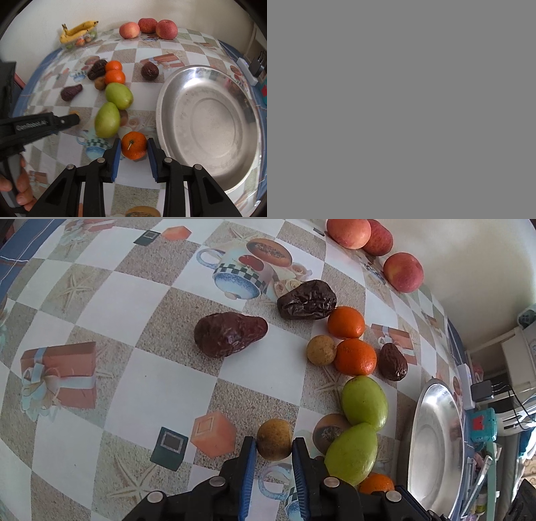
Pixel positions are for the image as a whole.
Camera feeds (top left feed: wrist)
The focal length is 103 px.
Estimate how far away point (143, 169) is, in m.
0.135
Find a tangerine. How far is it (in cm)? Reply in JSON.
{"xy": [133, 145], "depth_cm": 12.2}
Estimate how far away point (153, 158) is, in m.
0.087
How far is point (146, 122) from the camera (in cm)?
16.5
